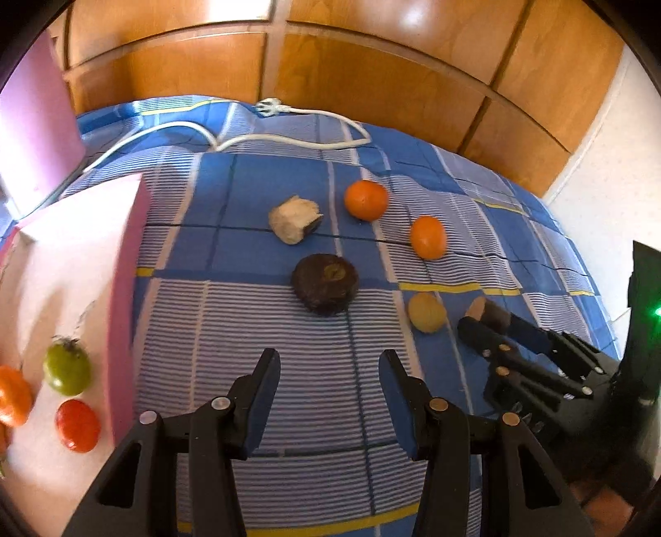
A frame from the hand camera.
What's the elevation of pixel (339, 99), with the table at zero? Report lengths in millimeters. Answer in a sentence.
It's 51mm up.

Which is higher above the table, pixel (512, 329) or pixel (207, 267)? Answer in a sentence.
It's pixel (512, 329).

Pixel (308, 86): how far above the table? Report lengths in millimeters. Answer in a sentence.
Its height is 64mm.

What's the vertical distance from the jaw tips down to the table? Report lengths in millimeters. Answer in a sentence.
I'd estimate 15mm.

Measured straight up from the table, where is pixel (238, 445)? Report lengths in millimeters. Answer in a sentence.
It's 58mm up.

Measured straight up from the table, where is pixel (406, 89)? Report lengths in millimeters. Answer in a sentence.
It's 103mm up.

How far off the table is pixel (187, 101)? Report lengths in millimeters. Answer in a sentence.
Its height is 36mm.

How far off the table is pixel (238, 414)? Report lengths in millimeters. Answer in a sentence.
Its height is 54mm.

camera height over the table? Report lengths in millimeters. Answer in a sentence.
The camera is at 139mm.

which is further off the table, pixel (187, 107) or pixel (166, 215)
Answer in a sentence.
It's pixel (187, 107).

